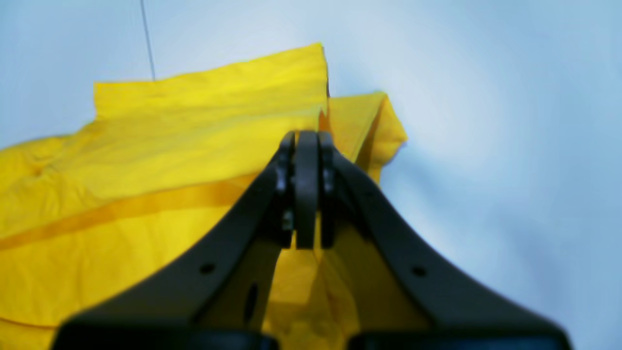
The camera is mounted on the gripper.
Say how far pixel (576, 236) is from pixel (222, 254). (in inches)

About 11.1 in

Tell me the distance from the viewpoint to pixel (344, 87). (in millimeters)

About 244 mm

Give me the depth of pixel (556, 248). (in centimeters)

About 21.5 cm

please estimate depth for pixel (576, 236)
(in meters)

About 0.214 m

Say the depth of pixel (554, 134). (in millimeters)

About 220 mm

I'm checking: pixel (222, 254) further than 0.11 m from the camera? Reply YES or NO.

NO

